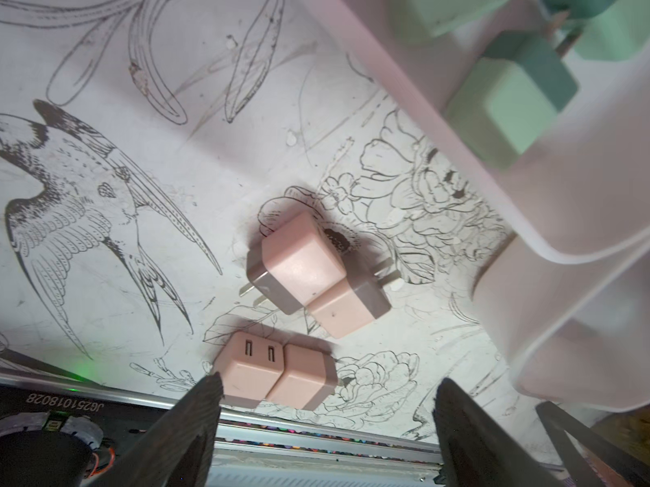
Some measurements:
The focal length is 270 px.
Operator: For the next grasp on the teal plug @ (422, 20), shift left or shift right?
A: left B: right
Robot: B
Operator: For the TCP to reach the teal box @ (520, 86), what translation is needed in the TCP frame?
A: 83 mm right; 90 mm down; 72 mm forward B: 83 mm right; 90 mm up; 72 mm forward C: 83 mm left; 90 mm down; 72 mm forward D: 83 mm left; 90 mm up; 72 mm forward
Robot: B
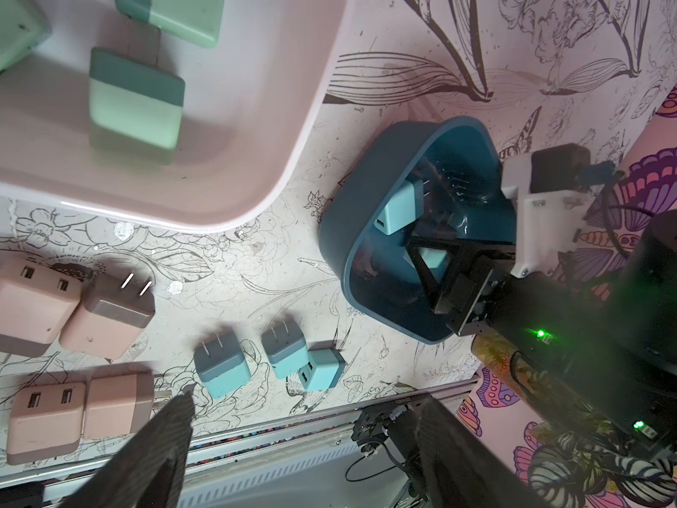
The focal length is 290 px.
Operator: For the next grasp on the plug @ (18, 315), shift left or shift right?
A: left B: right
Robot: A
